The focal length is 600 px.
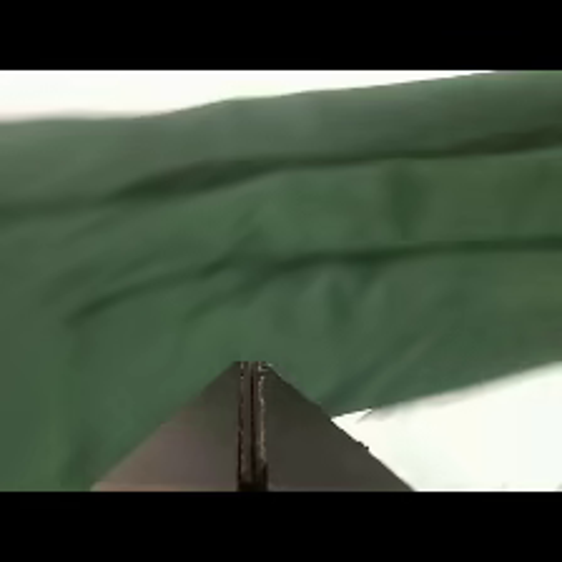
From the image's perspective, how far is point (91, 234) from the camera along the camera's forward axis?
26.5cm

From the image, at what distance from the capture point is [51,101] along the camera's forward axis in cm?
25.1

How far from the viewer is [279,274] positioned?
33.1 centimetres

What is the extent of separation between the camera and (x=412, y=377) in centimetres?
38.9

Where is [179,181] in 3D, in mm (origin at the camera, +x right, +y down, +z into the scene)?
(-40, -52, 290)

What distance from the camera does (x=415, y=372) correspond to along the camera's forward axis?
1.273 feet

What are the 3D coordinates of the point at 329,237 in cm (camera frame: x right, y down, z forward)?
(3.9, -3.1, 34.7)

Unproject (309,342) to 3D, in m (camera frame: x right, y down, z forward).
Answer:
(0.027, 0.029, 0.341)

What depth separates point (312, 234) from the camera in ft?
1.118

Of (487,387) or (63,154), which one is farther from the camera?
(487,387)

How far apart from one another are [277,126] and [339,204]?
0.060 m

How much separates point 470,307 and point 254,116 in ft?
0.632

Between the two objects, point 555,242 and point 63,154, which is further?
point 555,242

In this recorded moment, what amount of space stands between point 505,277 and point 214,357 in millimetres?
212

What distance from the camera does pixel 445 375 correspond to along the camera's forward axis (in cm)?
40.1

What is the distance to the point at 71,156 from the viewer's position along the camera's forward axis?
256 millimetres

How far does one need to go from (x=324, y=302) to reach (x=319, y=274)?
0.016 metres

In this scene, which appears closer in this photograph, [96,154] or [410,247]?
[96,154]

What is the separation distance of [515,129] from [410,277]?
12.8 centimetres

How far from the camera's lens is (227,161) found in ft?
1.003

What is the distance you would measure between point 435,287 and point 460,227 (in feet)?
0.143
